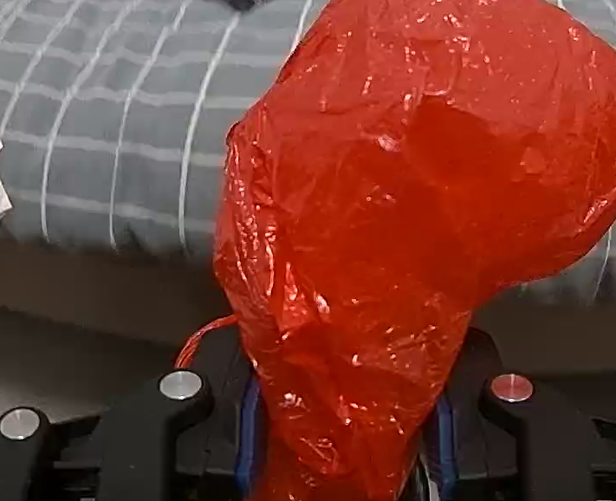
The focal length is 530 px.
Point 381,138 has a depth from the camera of 7.2 centimeters.
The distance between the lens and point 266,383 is 8.6 centimeters.
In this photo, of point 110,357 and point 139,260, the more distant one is point 110,357.
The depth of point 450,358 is 8.1 centimeters.
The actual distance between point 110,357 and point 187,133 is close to 58.5 centimeters.
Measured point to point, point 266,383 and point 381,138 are 4.3 centimeters apart.
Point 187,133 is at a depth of 29.7 centimeters.
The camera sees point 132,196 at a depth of 30.1 centimeters.
